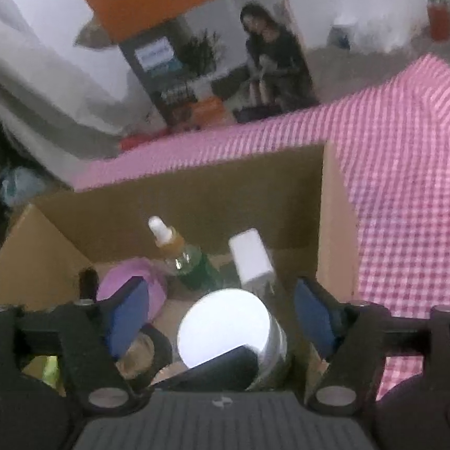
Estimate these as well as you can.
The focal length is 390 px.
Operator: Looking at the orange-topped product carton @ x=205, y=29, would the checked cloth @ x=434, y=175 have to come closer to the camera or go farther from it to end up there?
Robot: farther
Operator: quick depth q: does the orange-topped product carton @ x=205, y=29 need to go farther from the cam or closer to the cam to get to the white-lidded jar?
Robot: closer
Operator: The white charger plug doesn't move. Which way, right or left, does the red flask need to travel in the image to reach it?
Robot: left
